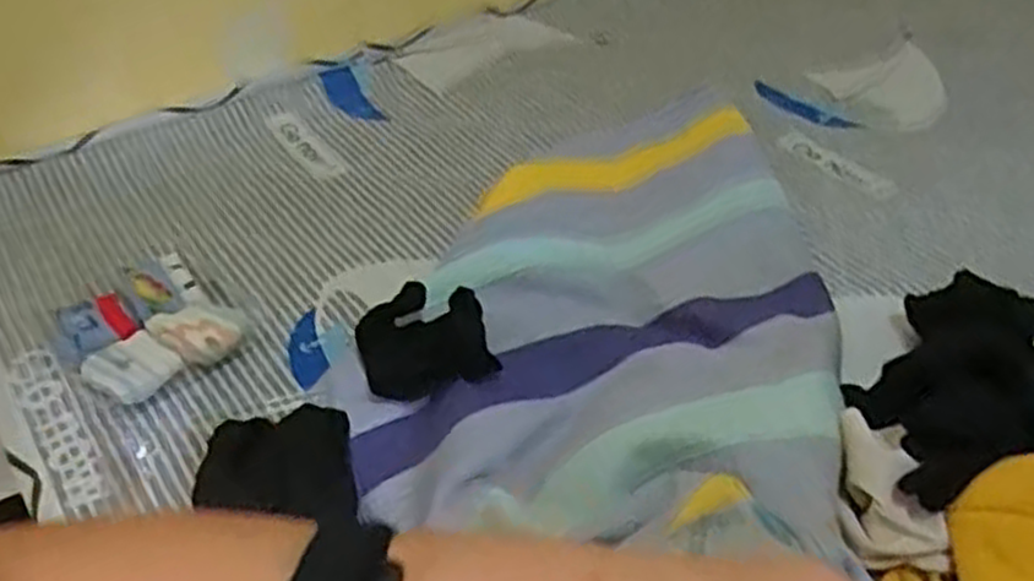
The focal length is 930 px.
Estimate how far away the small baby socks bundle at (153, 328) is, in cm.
64.4
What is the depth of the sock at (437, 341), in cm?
62.6
